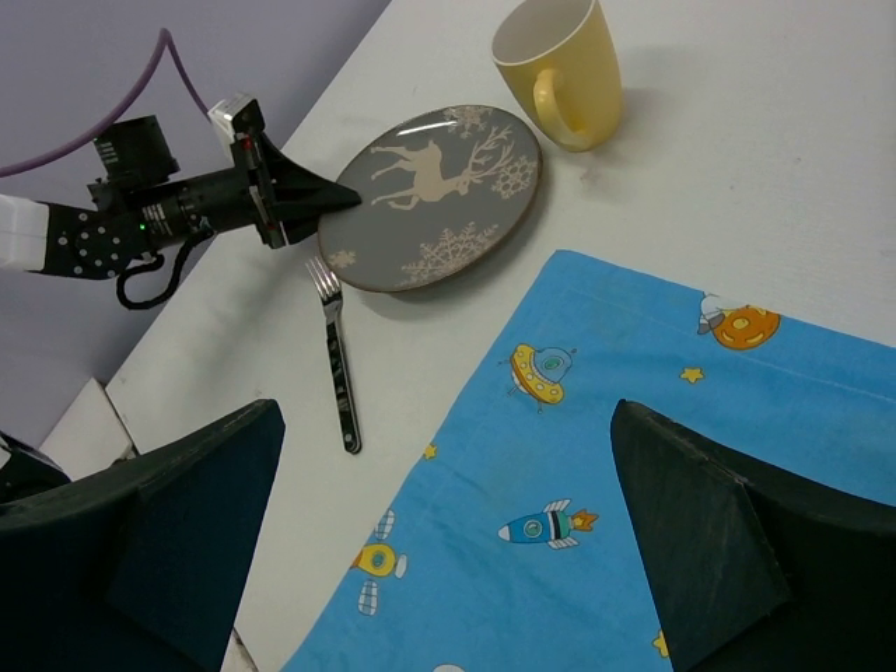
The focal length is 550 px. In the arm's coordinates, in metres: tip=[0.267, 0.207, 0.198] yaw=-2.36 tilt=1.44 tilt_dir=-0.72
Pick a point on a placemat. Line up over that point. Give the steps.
Placemat: at (595, 448)
Spot straight below the gripper: (636, 545)
Offset right in the image ≈ -0.014 m
Offset up in the image ≈ 0.056 m
Image right, in the arm's axes = (cos(yaw), sin(yaw)) = (cos(-2.36), sin(-2.36)) = (-0.710, -0.704)
Image up, in the arm's axes = (-sin(yaw), cos(yaw)) = (0.704, -0.710)
Move = offset right × image right + offset up × image up = -0.014 × (-0.710, -0.704) + 0.056 × (0.704, -0.710) = (0.049, -0.030) m
New position = tip + move = (0.267, 0.207) + (0.049, -0.030) = (0.316, 0.177) m
Distance to move = √(0.049² + (-0.030)²) = 0.057 m
Lined up to begin with (within 0.02 m)? 0.057 ≥ 0.02, so no
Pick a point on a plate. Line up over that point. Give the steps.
Plate: at (434, 196)
Spot straight below the gripper: (636, 545)
Offset right in the image ≈ -0.121 m
Offset up in the image ≈ 0.313 m
Image right, in the arm's axes = (cos(yaw), sin(yaw)) = (cos(-2.36), sin(-2.36)) = (-0.710, -0.704)
Image up, in the arm's axes = (-sin(yaw), cos(yaw)) = (0.704, -0.710)
Move = offset right × image right + offset up × image up = -0.121 × (-0.710, -0.704) + 0.313 × (0.704, -0.710) = (0.306, -0.137) m
New position = tip + move = (0.267, 0.207) + (0.306, -0.137) = (0.573, 0.070) m
Distance to move = √(0.306² + (-0.137)²) = 0.335 m
Lined up to begin with (within 0.02 m)? 0.335 ≥ 0.02, so no
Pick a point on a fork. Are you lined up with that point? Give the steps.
Fork: at (336, 364)
Spot straight below the gripper: (636, 545)
Offset right in the image ≈ -0.224 m
Offset up in the image ≈ 0.172 m
Image right, in the arm's axes = (cos(yaw), sin(yaw)) = (cos(-2.36), sin(-2.36)) = (-0.710, -0.704)
Image up, in the arm's axes = (-sin(yaw), cos(yaw)) = (0.704, -0.710)
Move = offset right × image right + offset up × image up = -0.224 × (-0.710, -0.704) + 0.172 × (0.704, -0.710) = (0.280, 0.036) m
New position = tip + move = (0.267, 0.207) + (0.280, 0.036) = (0.547, 0.243) m
Distance to move = √(0.280² + 0.036²) = 0.282 m
Lined up (within 0.02 m)? 0.282 ≥ 0.02, so no
